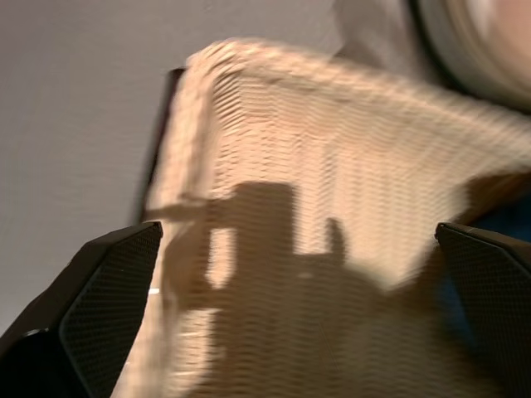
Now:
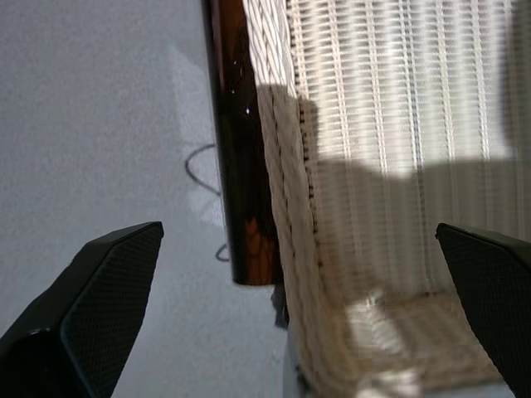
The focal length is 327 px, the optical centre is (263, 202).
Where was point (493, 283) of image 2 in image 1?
on the gripper
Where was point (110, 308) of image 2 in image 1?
on the gripper
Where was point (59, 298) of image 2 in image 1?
on the gripper
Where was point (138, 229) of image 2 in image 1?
on the gripper
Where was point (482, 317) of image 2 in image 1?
on the gripper
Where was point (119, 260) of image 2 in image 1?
on the gripper
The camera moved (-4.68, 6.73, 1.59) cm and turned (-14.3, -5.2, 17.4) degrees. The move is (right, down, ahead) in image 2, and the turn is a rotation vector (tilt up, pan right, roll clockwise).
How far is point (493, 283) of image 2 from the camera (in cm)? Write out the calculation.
Match in image 1: it moves with the camera, so can't triangulate
Depth ≈ 8.2 cm
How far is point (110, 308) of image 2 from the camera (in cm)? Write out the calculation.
Match in image 1: it moves with the camera, so can't triangulate
Depth ≈ 8.0 cm
